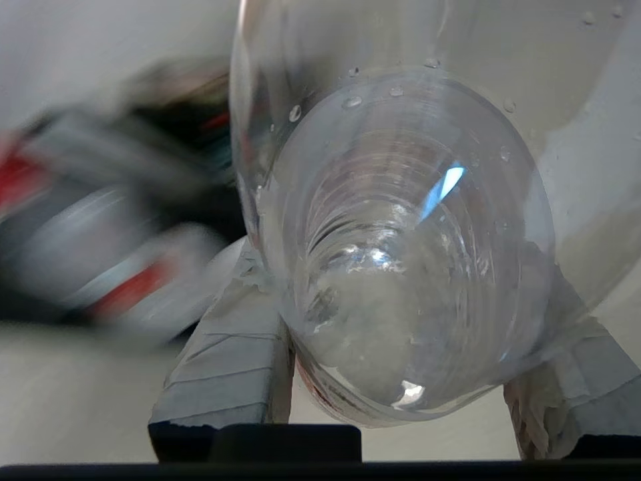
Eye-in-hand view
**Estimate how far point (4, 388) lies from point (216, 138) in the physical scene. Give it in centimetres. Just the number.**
30.4

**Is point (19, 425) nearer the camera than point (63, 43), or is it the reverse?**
point (19, 425)

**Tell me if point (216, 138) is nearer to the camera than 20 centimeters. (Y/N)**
N

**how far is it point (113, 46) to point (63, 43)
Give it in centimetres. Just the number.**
7.2

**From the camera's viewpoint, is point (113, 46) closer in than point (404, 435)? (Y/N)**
N

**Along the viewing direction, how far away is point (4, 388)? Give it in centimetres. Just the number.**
41.7

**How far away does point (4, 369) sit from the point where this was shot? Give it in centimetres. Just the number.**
42.4

